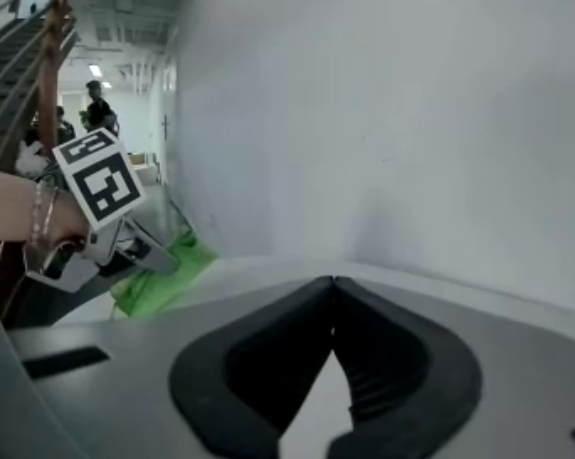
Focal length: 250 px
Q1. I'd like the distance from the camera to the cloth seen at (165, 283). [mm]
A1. The camera is 354 mm from the cloth seen at (165, 283).

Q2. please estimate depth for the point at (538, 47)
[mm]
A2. The depth is 164 mm.

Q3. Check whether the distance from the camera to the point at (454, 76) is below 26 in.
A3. yes

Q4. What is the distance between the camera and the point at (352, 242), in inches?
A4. Around 22.6 in.

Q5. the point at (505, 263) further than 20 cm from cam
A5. yes

